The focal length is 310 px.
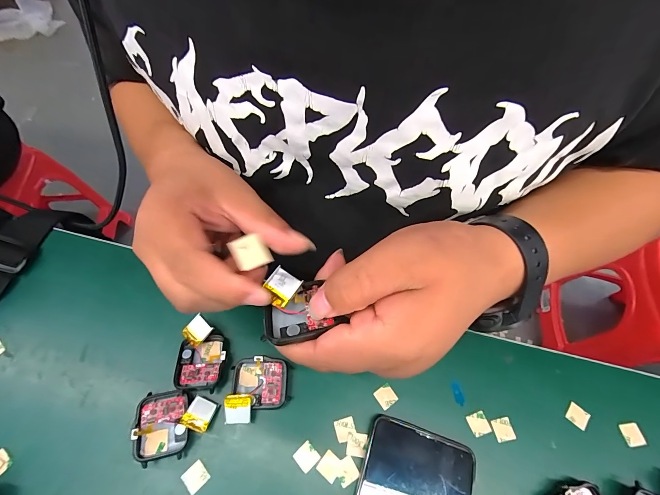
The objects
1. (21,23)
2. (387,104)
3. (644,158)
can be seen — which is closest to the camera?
(387,104)

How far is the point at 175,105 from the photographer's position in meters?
0.244

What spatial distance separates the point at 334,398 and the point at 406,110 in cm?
22.0

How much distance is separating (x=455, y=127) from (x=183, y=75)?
18.6 centimetres

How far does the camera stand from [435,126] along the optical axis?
184 mm

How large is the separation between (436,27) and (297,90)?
0.270 ft

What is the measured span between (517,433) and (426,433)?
7.8cm

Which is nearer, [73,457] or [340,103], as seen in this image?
[340,103]

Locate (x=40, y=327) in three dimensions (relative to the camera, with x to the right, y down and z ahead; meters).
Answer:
(-0.253, 0.070, 0.272)

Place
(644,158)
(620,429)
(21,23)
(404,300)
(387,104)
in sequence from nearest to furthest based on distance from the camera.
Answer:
(404,300), (387,104), (644,158), (620,429), (21,23)

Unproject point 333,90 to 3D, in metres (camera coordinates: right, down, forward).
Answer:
(0.002, -0.092, 0.183)

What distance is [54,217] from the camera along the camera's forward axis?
33.7 cm

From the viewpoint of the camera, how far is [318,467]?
0.231m

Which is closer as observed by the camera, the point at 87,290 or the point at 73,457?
the point at 73,457

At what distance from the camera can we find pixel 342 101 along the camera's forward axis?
0.187 meters

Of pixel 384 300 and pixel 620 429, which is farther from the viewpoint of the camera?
pixel 620 429

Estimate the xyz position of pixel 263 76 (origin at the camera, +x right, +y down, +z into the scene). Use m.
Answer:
(-0.041, -0.105, 0.192)

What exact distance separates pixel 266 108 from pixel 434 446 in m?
0.271

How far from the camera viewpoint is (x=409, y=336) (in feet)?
0.489

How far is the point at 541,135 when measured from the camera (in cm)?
18.4

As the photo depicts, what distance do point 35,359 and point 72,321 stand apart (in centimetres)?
3.6

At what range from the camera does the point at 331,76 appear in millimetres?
178

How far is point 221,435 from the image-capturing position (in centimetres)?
24.0
